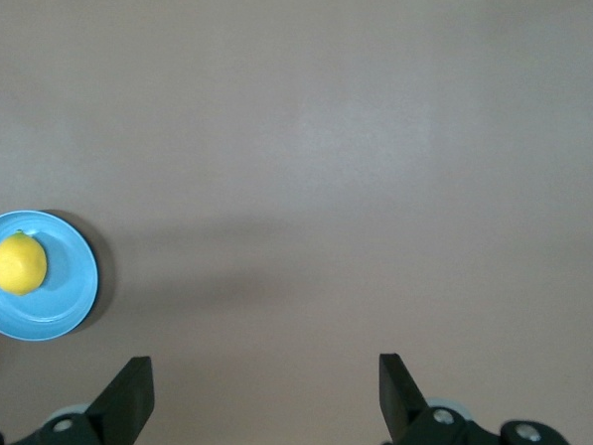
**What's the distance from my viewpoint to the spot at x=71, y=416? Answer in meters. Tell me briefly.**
From the viewpoint of this photo, the spot at x=71, y=416 is 0.106 m away.

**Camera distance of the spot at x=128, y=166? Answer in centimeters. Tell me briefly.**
The distance between the lens and the spot at x=128, y=166 is 56.3 cm.

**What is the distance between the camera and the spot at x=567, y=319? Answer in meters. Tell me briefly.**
Relative to the camera, the spot at x=567, y=319 sits at a depth of 0.592 m.

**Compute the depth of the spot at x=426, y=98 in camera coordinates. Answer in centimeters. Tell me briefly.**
The spot at x=426, y=98 has a depth from the camera of 55.4 cm.

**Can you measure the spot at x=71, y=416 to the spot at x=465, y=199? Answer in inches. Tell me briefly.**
The real-world distance between the spot at x=71, y=416 and the spot at x=465, y=199 is approximately 22.3 in.

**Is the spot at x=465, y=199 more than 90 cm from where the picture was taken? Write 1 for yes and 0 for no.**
0

